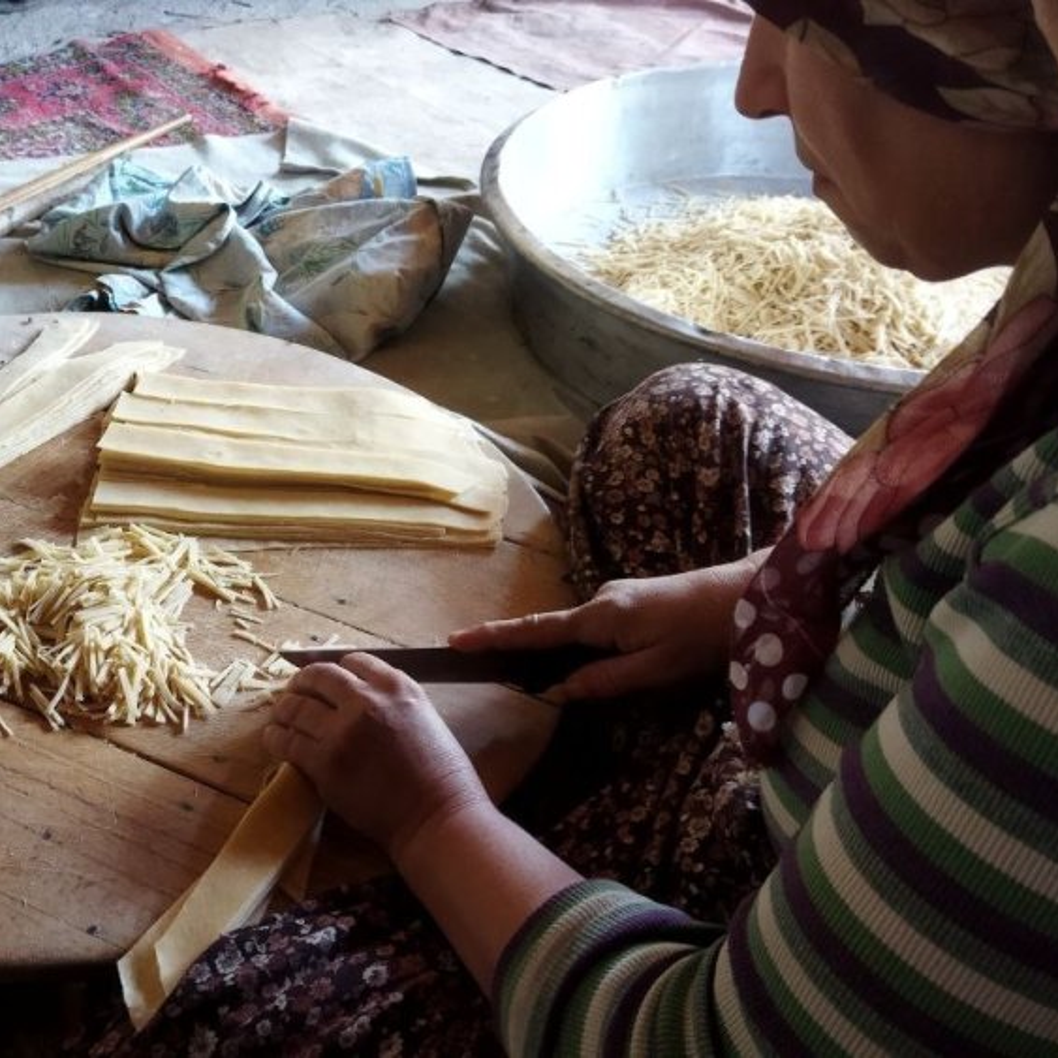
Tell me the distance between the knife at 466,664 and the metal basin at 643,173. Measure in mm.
Best guess: 1134 mm.
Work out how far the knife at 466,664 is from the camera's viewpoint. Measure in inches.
Maybe 48.0 in.
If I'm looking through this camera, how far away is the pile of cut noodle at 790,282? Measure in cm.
Close to 187.0 cm.
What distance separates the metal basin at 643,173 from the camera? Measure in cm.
About 218.6 cm from the camera.
